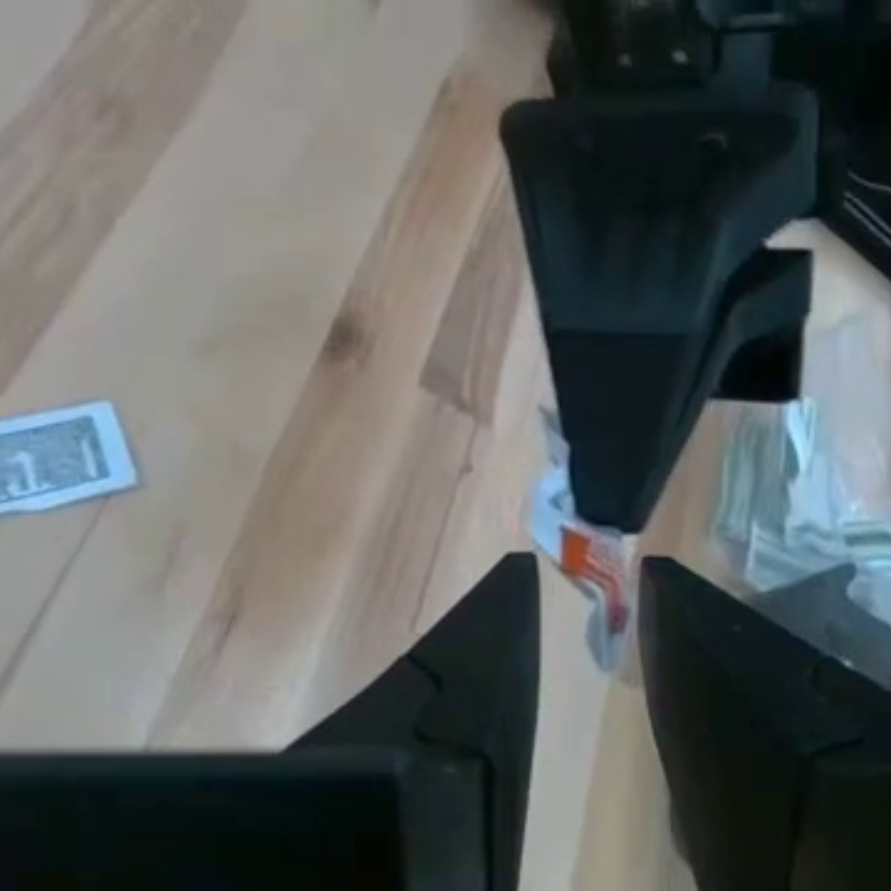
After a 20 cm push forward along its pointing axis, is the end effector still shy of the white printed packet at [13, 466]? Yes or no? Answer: No
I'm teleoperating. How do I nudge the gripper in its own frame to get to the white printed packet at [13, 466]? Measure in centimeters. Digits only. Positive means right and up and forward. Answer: -16.9, -3.9, 13.9
